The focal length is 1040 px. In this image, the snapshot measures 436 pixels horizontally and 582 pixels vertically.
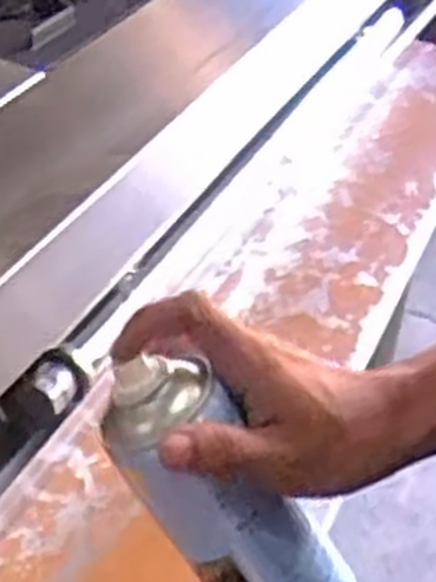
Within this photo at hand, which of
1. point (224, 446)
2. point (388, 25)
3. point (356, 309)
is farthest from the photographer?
point (388, 25)

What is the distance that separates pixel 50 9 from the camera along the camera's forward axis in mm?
825

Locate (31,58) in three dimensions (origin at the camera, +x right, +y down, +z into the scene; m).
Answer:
(-0.132, -0.164, 0.720)

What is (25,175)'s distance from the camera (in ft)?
1.98

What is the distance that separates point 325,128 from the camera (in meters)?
1.25

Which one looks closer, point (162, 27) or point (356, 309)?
point (162, 27)

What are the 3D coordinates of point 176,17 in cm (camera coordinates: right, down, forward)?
(-3.2, -21.2, 79.0)

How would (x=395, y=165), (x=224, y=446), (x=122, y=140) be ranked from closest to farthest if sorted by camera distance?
(x=224, y=446) → (x=122, y=140) → (x=395, y=165)

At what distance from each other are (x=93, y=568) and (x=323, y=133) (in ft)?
2.15

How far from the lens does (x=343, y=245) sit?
3.503 feet

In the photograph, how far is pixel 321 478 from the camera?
1.591ft

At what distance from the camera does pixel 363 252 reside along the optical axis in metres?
1.06

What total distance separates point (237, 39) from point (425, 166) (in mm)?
480

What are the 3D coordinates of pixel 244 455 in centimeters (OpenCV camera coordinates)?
(1.1, 7.2, 46.9)

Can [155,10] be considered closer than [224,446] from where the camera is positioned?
No

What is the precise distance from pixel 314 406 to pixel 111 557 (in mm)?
330

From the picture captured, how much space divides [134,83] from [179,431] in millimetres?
313

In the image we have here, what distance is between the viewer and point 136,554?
0.77 metres

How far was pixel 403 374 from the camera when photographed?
505 mm

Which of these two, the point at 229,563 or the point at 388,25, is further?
the point at 388,25

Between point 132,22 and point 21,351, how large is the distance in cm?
31.4

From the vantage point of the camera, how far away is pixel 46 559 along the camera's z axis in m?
0.75

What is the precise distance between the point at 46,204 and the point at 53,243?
0.103 feet
